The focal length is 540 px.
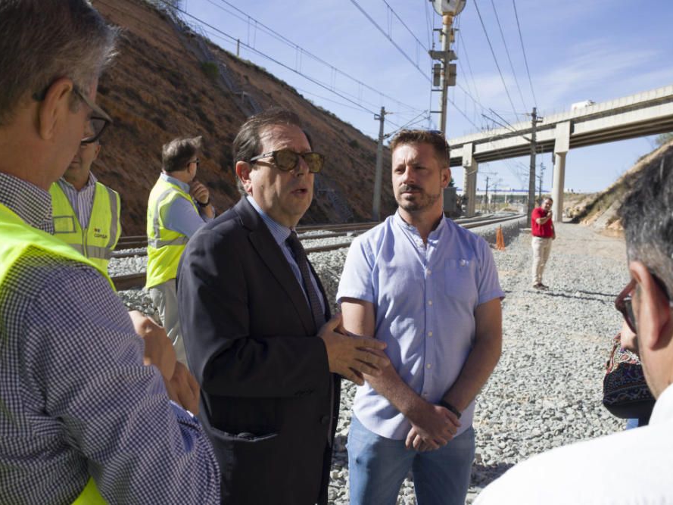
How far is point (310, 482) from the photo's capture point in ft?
8.07

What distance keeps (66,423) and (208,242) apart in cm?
133

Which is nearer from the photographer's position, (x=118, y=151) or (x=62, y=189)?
(x=62, y=189)

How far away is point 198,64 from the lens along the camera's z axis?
144ft

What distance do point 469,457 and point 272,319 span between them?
1470 mm

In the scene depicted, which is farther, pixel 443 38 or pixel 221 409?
pixel 443 38

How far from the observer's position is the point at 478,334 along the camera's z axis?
3.11 metres

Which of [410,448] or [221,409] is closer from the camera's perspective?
[221,409]

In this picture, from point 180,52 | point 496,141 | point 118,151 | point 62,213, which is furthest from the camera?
point 496,141

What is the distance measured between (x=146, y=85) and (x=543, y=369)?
33.1 metres

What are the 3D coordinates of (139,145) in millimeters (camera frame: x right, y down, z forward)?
(-10651, -5779, 29334)

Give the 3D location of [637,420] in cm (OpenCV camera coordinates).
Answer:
(190, 106, 341)

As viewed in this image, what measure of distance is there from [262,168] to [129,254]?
39.0 ft

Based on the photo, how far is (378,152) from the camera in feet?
134

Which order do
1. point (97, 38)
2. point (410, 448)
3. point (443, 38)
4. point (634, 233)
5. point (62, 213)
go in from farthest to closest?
point (443, 38) → point (62, 213) → point (410, 448) → point (97, 38) → point (634, 233)

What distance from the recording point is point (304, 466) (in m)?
2.40

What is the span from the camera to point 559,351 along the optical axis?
8823mm

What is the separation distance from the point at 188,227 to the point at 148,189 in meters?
23.4

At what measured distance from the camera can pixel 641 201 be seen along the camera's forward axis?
112cm

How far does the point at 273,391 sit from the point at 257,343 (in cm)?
21

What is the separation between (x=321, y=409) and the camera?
2.50m

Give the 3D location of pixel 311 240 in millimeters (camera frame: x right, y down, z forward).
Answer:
(-925, -450, 20050)

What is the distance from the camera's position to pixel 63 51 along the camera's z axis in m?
1.26
